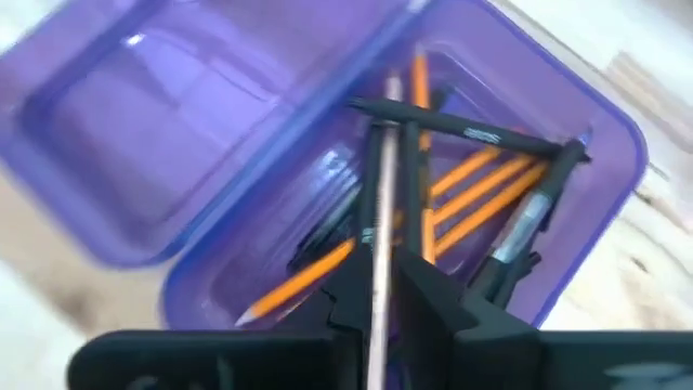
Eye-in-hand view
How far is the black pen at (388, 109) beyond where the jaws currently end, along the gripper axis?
It's 7.9 cm.
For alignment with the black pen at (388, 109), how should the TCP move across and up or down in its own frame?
It's 0.8 cm to the right and 3.6 cm up in the gripper's frame.
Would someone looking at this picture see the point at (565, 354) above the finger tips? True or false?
False.
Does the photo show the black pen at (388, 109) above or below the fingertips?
The black pen at (388, 109) appears above the fingertips in the photo.
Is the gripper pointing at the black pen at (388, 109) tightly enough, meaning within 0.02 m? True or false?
False.
